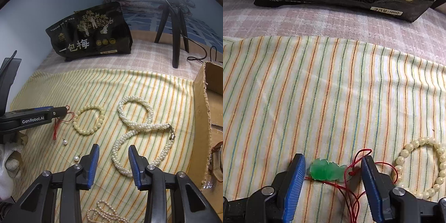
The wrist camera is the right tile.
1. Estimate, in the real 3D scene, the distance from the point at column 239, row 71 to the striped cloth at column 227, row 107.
3.5 centimeters
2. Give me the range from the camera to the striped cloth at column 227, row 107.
12.0 centimeters
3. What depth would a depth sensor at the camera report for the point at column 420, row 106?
15.1 centimeters
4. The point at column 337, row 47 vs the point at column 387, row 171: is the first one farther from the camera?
yes
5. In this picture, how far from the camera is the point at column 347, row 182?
11.9 centimeters
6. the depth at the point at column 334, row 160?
12.3 centimeters
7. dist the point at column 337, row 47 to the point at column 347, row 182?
12.2 centimeters
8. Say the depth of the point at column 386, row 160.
13.0 centimeters
